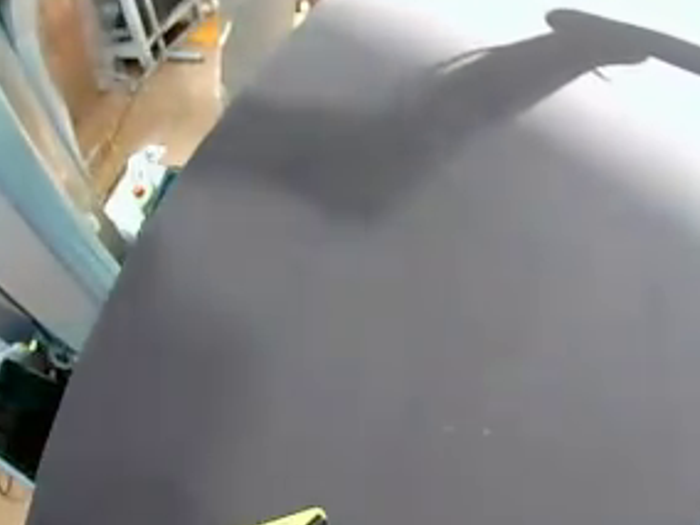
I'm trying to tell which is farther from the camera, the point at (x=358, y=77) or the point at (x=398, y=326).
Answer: The point at (x=358, y=77).
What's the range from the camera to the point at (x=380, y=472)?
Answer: 35.9 centimeters.
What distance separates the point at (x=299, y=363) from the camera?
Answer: 41.5 centimeters.
